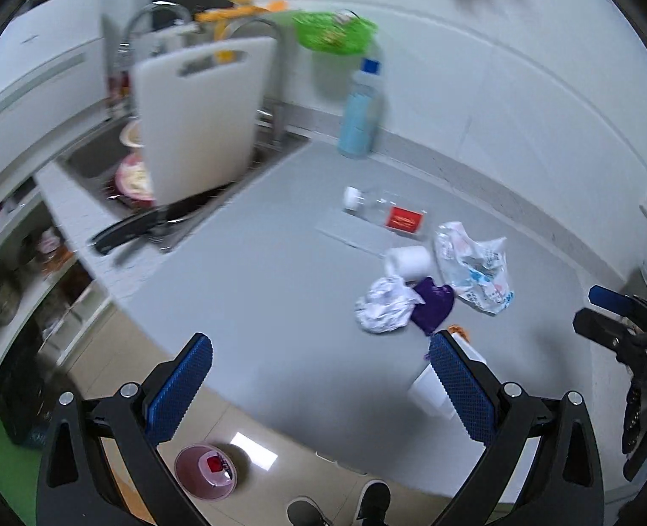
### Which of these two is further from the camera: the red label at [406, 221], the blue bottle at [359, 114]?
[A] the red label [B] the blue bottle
B

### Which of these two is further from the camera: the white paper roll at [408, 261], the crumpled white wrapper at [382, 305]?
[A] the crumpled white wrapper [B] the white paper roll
B

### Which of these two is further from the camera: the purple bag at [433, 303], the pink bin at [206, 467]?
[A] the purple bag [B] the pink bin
B

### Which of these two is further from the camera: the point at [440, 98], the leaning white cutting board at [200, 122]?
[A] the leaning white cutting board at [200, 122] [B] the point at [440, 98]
B

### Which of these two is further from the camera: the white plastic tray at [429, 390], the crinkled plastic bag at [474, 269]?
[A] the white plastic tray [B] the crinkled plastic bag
B

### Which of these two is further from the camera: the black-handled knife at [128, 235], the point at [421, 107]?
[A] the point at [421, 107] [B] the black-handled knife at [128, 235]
A

